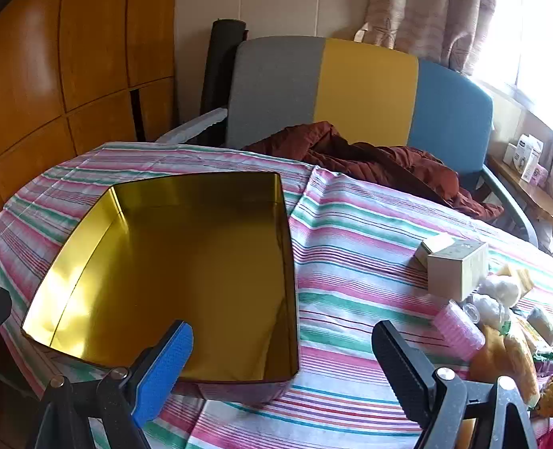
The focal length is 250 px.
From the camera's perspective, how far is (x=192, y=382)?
0.413 ft

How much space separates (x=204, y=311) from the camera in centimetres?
22.5

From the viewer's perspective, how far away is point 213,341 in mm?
201

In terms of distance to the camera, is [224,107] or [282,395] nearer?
[282,395]

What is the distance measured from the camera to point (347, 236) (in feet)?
1.05

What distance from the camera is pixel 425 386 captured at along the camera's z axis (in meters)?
0.06

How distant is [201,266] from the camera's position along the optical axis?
0.27 m

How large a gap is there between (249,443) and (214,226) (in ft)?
0.87

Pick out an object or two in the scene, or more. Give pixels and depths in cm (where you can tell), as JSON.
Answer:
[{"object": "pink hair roller", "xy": [459, 329], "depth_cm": 18.2}, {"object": "window shelf", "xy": [532, 196]}, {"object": "white carton", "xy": [457, 267], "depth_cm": 21.1}, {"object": "striped tablecloth", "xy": [359, 285], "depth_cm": 25.7}, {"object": "dark red garment", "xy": [371, 161], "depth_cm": 54.7}, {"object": "open gold tin box", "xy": [176, 277], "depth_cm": 25.7}]

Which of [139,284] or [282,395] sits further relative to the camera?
[139,284]

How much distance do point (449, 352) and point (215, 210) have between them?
0.36m

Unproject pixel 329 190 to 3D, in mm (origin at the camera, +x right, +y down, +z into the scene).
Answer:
(93, -61, 428)

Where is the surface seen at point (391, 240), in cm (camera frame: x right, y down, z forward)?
(16.6, 1.9, 32.6)

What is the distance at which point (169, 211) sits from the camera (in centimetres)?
35.4

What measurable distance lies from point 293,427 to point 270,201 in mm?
294

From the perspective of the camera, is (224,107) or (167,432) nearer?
(167,432)

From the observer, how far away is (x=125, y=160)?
0.54 metres

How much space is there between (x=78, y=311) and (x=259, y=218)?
10.69 inches
